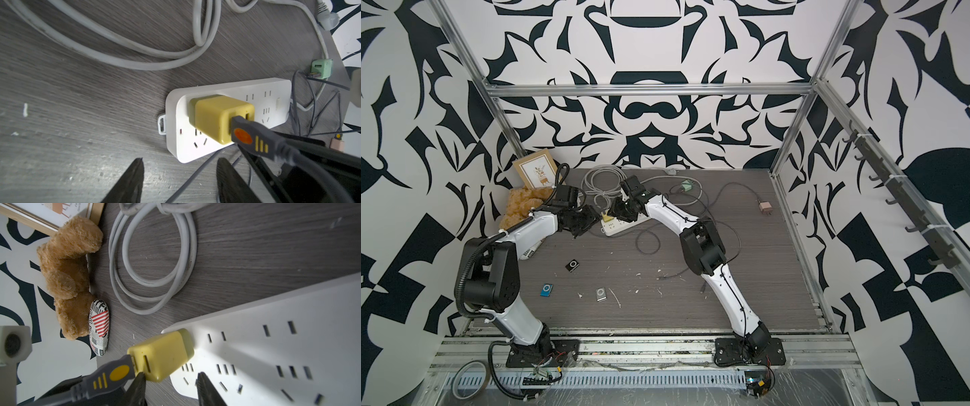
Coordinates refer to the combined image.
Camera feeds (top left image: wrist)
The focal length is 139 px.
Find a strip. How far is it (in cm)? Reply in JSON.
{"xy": [276, 89], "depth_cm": 21.8}
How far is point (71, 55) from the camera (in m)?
0.111
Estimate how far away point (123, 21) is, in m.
0.124
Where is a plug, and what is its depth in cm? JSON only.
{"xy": [252, 138], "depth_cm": 10.1}
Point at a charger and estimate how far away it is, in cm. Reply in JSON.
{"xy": [219, 117], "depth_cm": 10.6}
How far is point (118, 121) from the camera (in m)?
0.136
